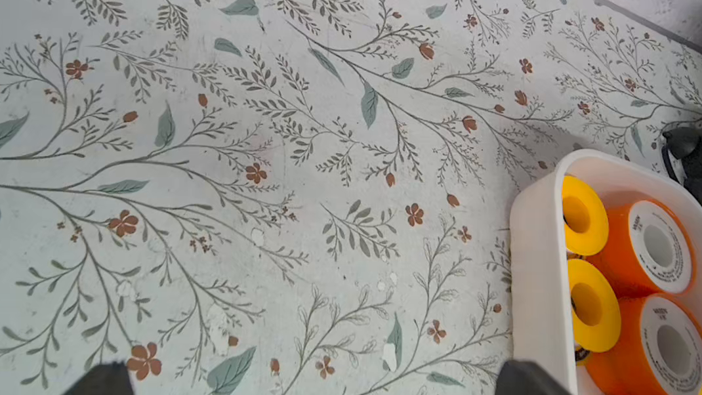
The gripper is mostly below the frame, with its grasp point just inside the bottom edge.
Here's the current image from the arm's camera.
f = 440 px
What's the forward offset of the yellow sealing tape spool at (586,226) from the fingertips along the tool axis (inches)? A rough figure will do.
8 inches.
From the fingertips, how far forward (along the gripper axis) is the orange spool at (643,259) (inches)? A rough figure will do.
8 inches more.
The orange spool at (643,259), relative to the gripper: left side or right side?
The answer is right.
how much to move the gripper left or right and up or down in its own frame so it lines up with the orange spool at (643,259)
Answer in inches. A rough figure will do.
You'd move 9 inches to the right and 5 inches down.
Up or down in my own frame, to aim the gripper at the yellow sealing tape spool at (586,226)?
Go down.
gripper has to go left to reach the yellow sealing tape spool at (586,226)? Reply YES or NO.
NO.
